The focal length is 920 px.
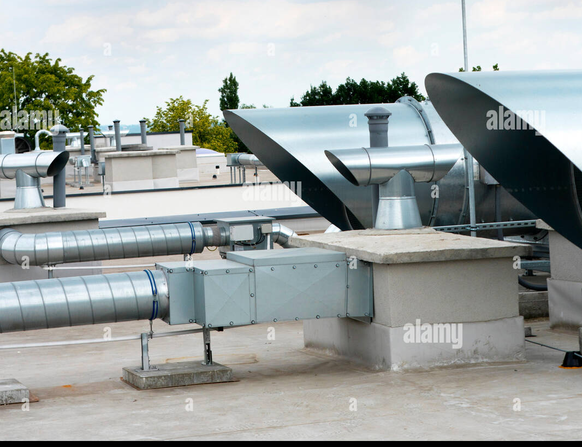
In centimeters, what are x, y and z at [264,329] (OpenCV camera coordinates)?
(-35, 139, 1207)

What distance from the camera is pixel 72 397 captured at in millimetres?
7949

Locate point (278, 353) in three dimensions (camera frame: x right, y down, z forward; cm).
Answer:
(-14, 143, 1010)

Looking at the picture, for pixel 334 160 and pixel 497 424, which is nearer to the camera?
pixel 497 424

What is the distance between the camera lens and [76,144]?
150 ft

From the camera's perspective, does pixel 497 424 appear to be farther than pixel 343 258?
No

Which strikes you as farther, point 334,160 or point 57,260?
point 57,260

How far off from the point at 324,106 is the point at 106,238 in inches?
151

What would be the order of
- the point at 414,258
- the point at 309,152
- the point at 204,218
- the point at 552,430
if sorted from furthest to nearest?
the point at 204,218
the point at 309,152
the point at 414,258
the point at 552,430

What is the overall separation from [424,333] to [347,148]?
3.42 meters

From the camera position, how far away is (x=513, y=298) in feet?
28.9

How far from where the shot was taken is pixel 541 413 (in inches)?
270

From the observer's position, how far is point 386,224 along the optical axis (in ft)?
31.5

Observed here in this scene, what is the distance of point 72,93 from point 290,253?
6960 centimetres

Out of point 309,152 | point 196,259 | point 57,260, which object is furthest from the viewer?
point 196,259

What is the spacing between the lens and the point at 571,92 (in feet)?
23.8

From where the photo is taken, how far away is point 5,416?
7.28m

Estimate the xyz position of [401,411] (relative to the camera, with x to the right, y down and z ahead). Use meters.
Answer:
(0.84, 1.43, 7.05)

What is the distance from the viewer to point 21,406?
7637 mm

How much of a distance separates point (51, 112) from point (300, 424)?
2714 inches

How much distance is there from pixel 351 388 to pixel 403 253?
1.31 meters

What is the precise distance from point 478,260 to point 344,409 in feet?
7.55

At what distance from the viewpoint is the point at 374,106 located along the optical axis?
34.7ft
